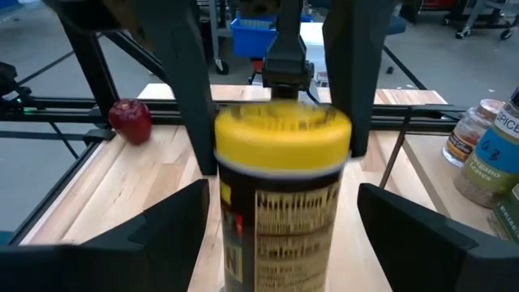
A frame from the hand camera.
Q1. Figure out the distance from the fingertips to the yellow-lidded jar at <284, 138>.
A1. Around 1.5 in, I'd say.

